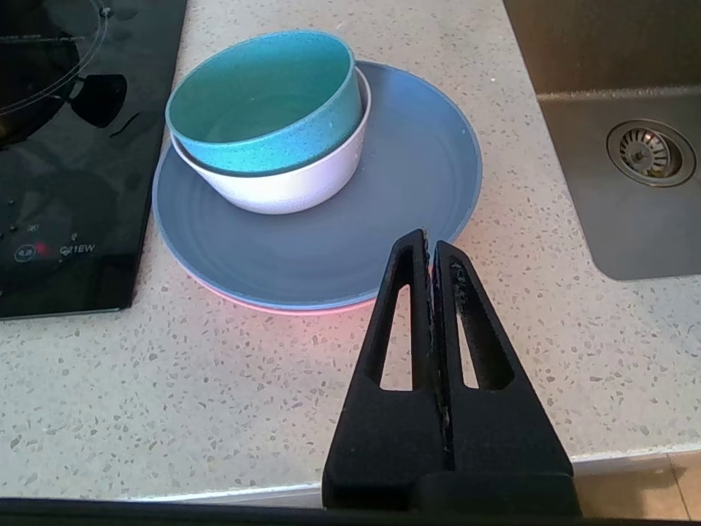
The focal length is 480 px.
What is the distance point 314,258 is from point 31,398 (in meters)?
0.18

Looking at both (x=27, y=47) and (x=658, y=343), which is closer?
(x=658, y=343)

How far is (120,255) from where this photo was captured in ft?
1.03

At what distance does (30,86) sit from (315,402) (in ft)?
1.17

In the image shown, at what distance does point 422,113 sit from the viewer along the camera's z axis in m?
0.33

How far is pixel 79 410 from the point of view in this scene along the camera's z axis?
0.893 feet

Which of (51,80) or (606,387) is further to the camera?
(51,80)

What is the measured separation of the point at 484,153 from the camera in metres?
0.34

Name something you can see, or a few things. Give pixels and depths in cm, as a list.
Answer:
- teal bowl (261,105): 33.6 cm
- pale dish (291,187): 28.7 cm
- grey-blue plate (379,220): 30.8 cm

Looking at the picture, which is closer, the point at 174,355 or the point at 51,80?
the point at 174,355

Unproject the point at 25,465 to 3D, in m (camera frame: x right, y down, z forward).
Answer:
(-0.173, 0.108, 0.260)

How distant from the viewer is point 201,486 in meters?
0.25

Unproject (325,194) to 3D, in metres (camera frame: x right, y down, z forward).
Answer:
(-0.016, -0.044, 0.308)

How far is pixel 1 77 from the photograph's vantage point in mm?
410

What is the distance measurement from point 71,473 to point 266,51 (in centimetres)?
27.7

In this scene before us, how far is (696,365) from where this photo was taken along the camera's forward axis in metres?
0.26

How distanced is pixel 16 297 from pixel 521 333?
30.8 cm

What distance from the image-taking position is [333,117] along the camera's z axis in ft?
0.87
